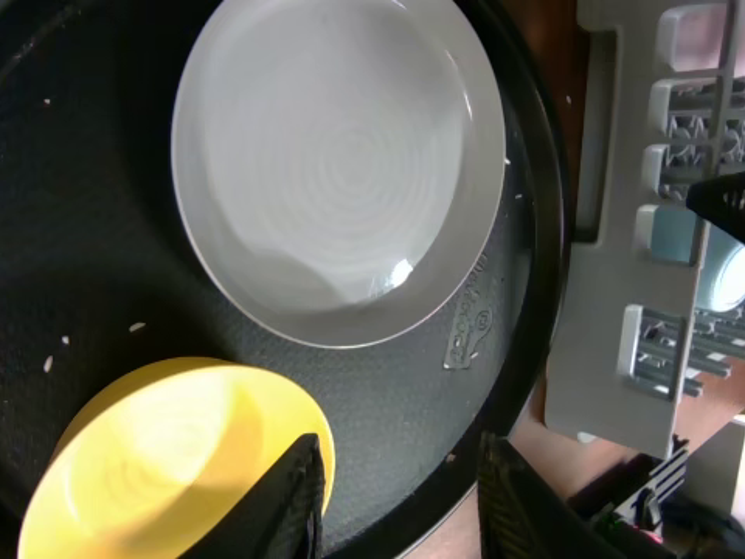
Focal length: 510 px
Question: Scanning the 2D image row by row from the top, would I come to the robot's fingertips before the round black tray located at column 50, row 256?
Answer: No.

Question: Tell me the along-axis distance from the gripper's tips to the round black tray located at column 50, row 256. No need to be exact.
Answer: Approx. 11 centimeters.

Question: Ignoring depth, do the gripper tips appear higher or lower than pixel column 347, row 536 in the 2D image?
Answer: Higher.

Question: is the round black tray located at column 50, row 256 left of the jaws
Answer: Yes.

